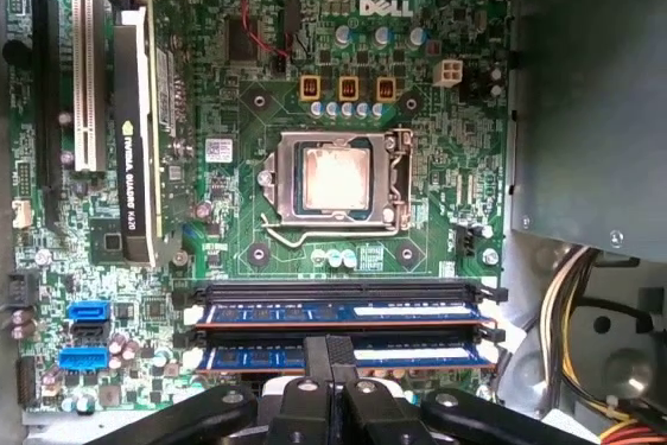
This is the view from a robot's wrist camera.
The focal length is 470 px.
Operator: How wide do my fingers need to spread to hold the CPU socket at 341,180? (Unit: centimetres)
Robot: 4.7 cm
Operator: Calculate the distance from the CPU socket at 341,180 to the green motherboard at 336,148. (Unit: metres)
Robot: 0.016 m
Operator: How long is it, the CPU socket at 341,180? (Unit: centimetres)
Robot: 7.5 cm
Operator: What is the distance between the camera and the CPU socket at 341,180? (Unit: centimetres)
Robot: 22.9 cm
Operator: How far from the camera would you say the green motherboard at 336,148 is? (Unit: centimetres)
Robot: 22.8 cm
